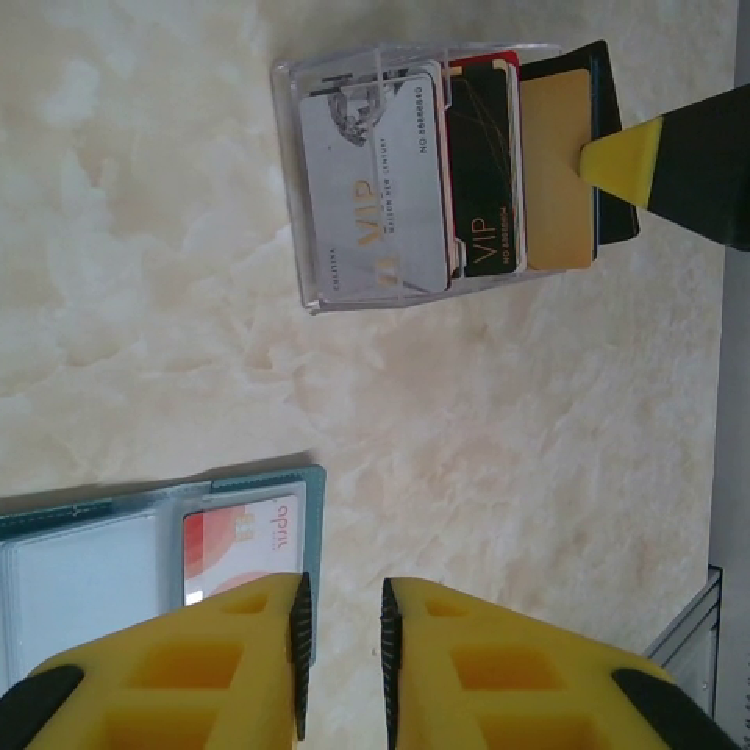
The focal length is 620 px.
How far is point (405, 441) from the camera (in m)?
0.337
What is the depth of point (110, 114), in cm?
21.7
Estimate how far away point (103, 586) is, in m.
0.225
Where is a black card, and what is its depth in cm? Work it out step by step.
Location: (480, 125)
Opposite edges: (477, 63), (484, 274)
Span in pixels = √((484 − 477)² + (274 − 63)²) = 211 px
Actual span ≈ 8.8 cm
Depth = focal length × actual span ÷ span in pixels = 620 × 8.8 ÷ 211 = 25.9 cm
